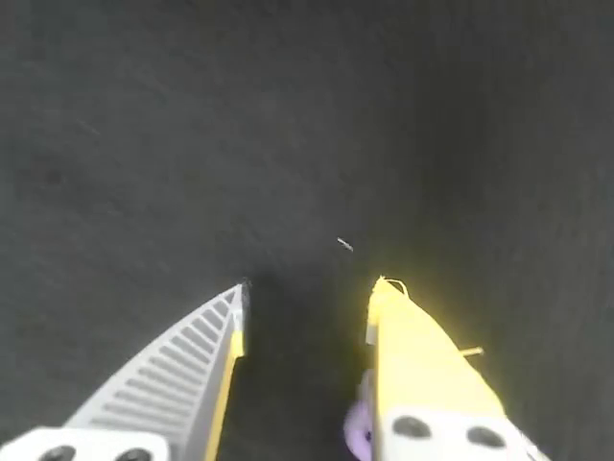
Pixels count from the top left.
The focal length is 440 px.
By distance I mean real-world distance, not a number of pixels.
Between pixel (432, 67) and pixel (285, 441), the distance is 13.2 cm.
The estimated depth of pixel (511, 119) from the camera is 15.4 cm.
The estimated distance from pixel (29, 391) to pixel (253, 372) is 6.5 cm.
The distance separating pixel (299, 346) and pixel (511, 119) is roughly 10.7 cm.
The distance from the camera to pixel (285, 441) comes out to 14.1 cm.
The distance between the lens and pixel (29, 391) is 12.5 cm.
By my estimate, pixel (432, 67) is 14.8 cm from the camera.
